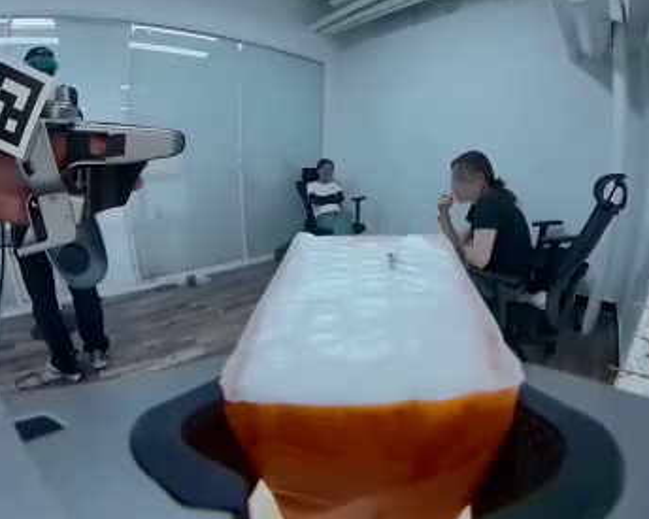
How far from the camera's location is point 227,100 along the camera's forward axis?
8.370ft

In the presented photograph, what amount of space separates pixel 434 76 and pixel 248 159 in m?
2.061

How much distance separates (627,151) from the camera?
1160 mm

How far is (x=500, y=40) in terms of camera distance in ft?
5.345

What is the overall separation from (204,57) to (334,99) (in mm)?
1582

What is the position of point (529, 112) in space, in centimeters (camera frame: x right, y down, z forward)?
(158.2, -112.0, 167.1)

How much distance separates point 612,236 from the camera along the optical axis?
116.4cm

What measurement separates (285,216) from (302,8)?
248.7 centimetres

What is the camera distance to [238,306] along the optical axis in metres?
2.280

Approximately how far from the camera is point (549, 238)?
1.378 m

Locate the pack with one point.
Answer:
[366, 357]

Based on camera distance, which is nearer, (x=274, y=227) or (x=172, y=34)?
(x=172, y=34)

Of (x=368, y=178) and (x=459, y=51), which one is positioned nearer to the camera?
(x=459, y=51)

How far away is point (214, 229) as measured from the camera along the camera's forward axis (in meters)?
2.865

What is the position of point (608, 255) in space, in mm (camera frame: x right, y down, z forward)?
(1664, 50, 1207)

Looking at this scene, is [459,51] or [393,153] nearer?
[459,51]

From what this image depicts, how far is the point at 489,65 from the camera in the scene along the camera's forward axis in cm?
178.0

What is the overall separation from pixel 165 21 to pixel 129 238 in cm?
198.1
